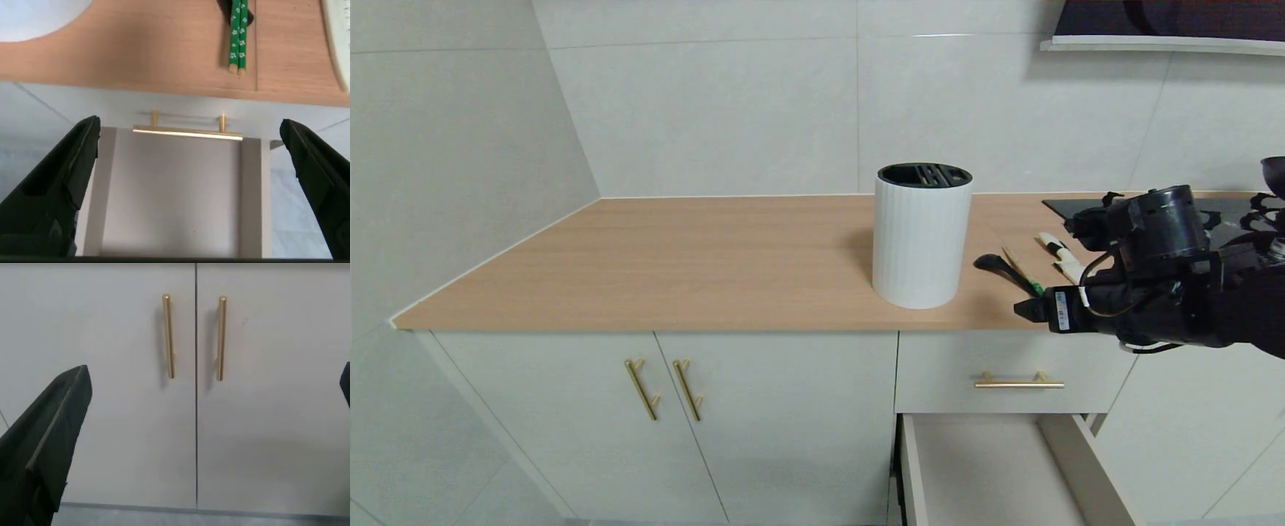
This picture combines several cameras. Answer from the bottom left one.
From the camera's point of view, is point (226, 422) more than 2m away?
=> Nope
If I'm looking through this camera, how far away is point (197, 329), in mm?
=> 546mm
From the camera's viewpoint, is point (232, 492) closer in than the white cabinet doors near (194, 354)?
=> Nope
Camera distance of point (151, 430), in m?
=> 0.710m
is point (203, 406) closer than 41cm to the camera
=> Nope
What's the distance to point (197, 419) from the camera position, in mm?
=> 682mm
